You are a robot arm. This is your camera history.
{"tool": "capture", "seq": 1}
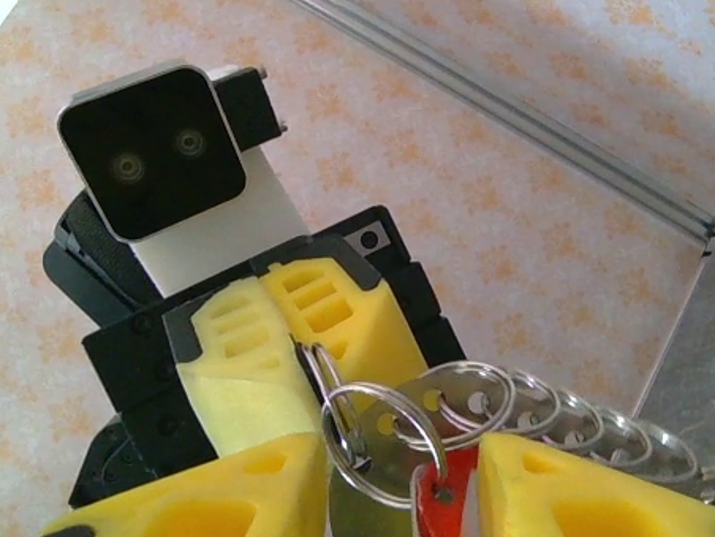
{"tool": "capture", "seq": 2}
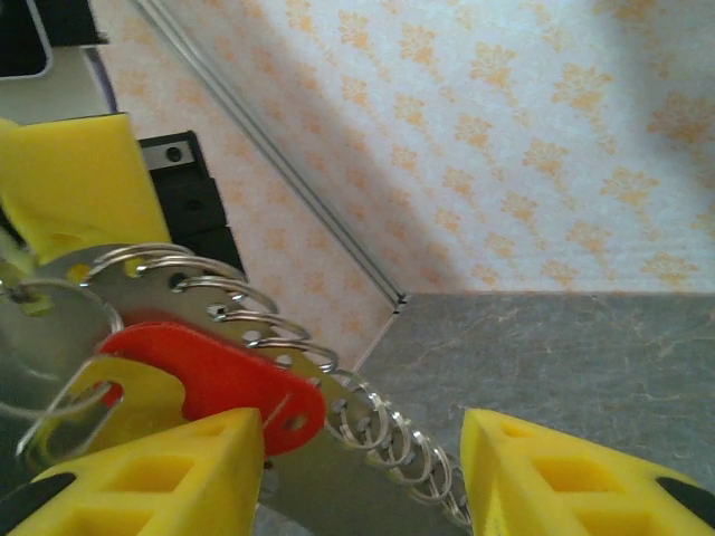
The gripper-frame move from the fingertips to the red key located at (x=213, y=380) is 3 centimeters left, 1 centimeter up and 0 centimeters back.
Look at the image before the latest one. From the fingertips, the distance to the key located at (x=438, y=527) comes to 2 centimeters.
